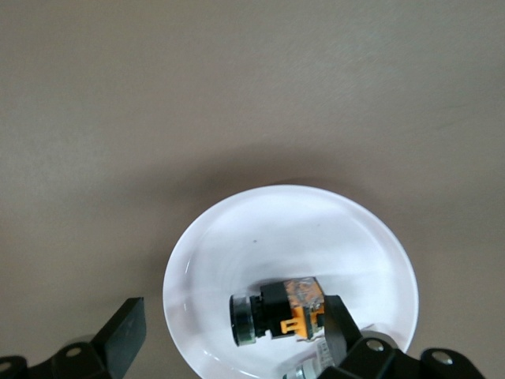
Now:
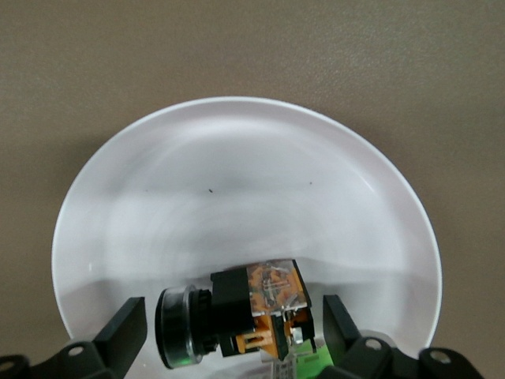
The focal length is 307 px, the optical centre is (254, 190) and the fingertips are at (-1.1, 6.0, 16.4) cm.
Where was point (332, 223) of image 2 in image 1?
[337, 248]
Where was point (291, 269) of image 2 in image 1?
[313, 282]
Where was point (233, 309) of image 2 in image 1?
[278, 305]
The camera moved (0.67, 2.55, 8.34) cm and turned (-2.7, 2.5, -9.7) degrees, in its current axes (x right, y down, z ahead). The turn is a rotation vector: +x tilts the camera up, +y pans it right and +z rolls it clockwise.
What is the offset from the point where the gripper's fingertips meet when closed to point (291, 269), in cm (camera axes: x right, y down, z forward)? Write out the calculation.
In image 1: (313, 282)
Lens distortion: small
Corrected for the turn = (313, 282) rotated by (2.7, -2.5, 9.7) degrees = (284, 273)
Disparity in x = 284 − 291 = -7 px, too small to triangulate
Depth by eye ≈ 14.7 cm
Right of the camera = (x − centre x) × depth ÷ focal length = (291 − 254) × 14.7 ÷ 307 = 1.8 cm
Down from the camera = (y − centre y) × depth ÷ focal length = (269 − 190) × 14.7 ÷ 307 = 3.8 cm
Offset = (right, down, depth) − fingertips = (1.8, 3.8, 14.7) − (-1.1, 6.0, 16.4) = (2.9, -2.2, -1.7) cm
Would closing now pinch that exact spot? no
